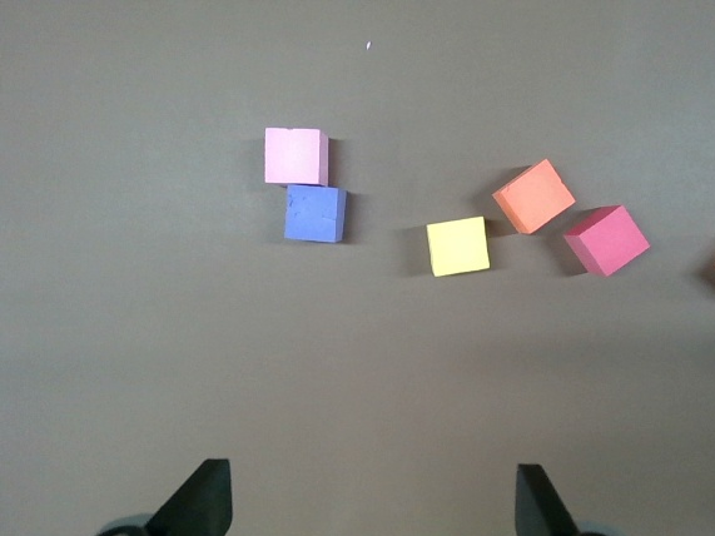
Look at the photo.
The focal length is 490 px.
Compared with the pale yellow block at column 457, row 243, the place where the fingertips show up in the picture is lower.
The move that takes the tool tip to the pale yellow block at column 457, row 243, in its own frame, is 0.070 m to the right, 0.099 m up and 0.401 m forward.
